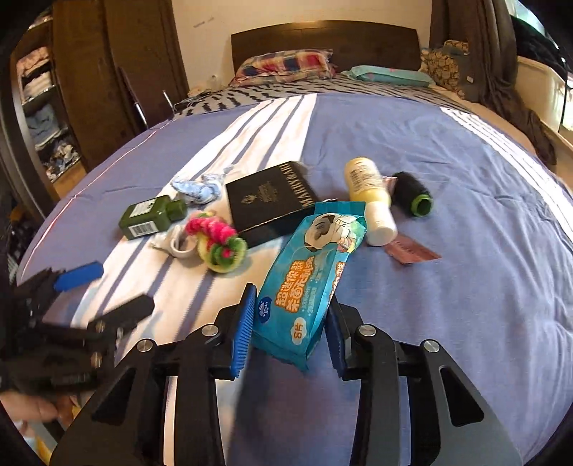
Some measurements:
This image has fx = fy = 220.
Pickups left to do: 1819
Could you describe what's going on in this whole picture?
A bedroom is seen from a gripper's camera, with a bed covered by a blue sheet with white stripes. Several small items are gathered on it, including a black box, a bottle with a yellow top and a colourful knotted object, while a teal packet is held up in front. Pillows rest against a dark headboard, and open shelves of folded things stand at the left.

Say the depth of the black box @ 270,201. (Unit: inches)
7

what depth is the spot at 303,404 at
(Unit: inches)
3

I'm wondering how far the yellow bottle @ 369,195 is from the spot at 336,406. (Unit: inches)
5

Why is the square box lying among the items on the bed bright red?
The box is actually black, not bright red.

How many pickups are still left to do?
1819 pickups

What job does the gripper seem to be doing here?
Picking up or placing a teal packet

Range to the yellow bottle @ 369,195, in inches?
6

